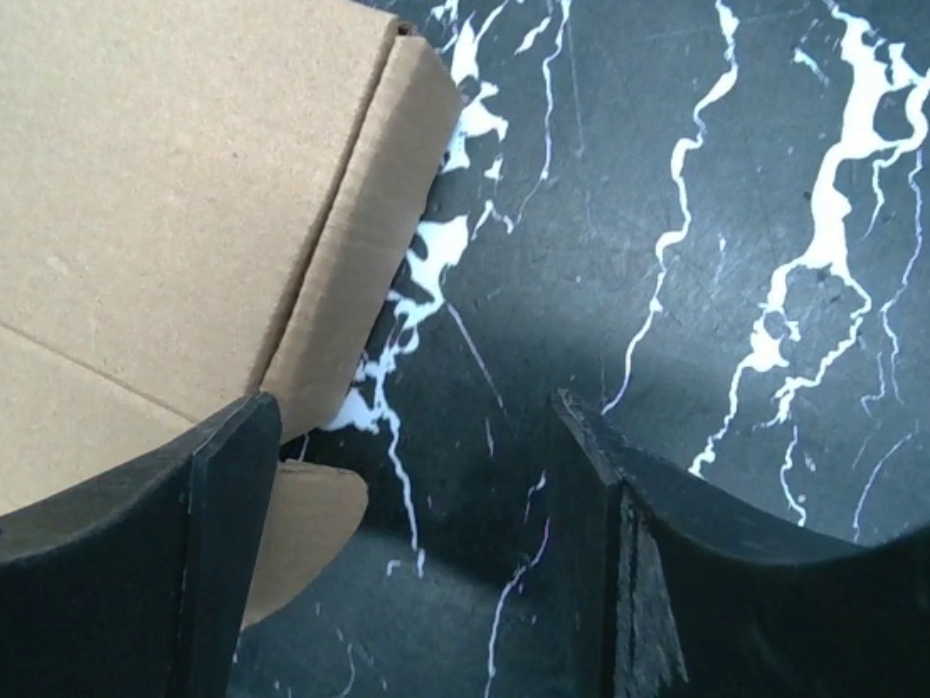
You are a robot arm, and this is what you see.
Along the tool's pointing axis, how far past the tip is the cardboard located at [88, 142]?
roughly 4.7 centimetres
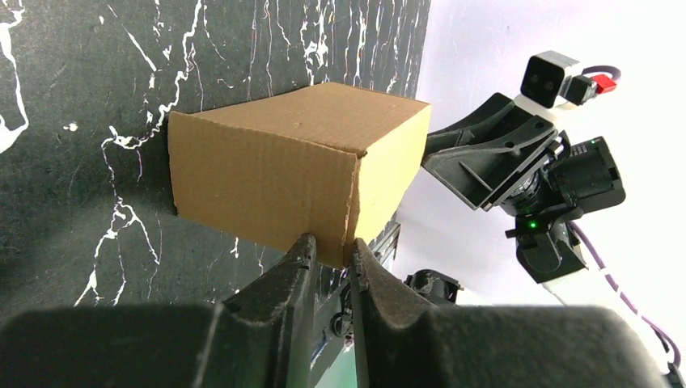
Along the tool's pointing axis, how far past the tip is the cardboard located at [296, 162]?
roughly 1.7 centimetres
